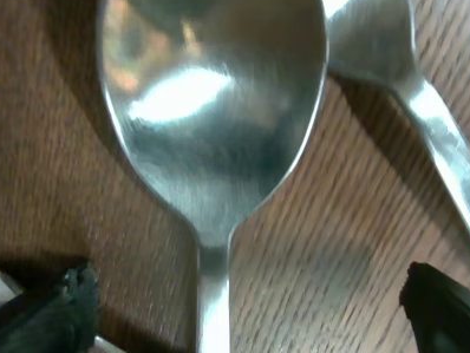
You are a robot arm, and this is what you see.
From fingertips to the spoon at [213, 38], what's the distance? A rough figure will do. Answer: Close to 58 mm.
